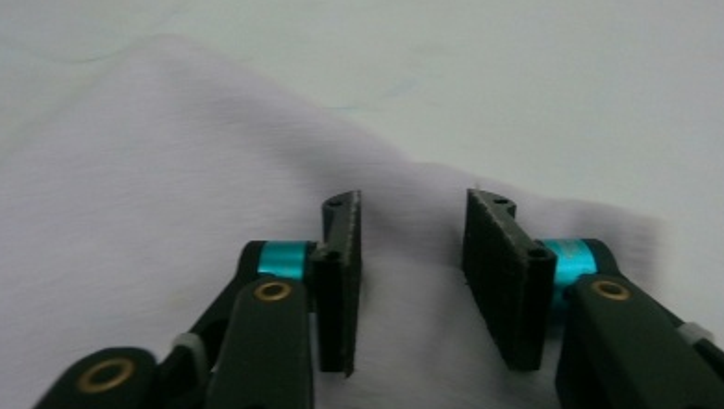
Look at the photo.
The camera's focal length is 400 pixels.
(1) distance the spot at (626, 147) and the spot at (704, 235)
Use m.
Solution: Roughly 0.040 meters.
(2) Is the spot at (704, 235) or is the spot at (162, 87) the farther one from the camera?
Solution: That's the spot at (162, 87).
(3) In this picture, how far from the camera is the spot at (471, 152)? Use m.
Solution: Estimated at 0.150 meters.
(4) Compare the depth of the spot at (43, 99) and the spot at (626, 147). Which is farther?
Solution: I'd go with the spot at (43, 99).
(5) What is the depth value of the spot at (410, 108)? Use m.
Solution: 0.164 meters, roughly.
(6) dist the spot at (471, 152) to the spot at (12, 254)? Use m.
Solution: roughly 0.167 meters
